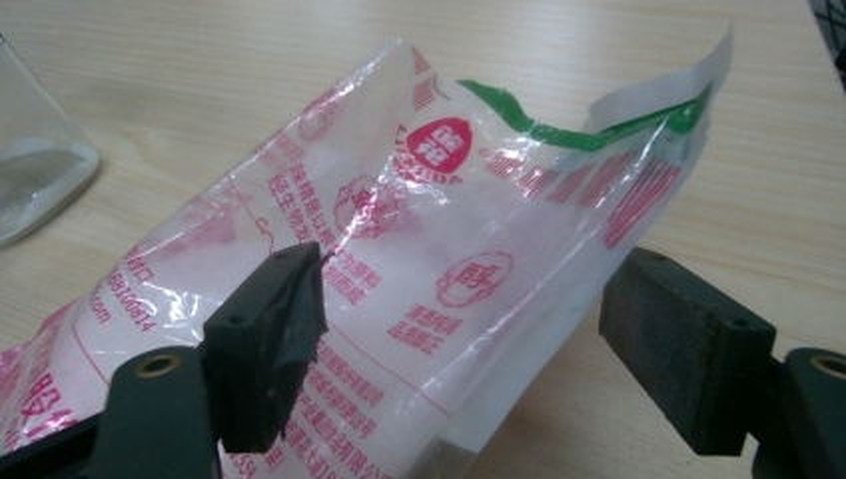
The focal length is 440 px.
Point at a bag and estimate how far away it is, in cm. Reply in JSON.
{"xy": [429, 270], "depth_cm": 11.3}
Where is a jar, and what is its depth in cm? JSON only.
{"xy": [34, 170], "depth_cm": 19.0}
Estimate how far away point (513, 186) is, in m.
0.13
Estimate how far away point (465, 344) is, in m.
0.09
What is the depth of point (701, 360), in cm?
6.8
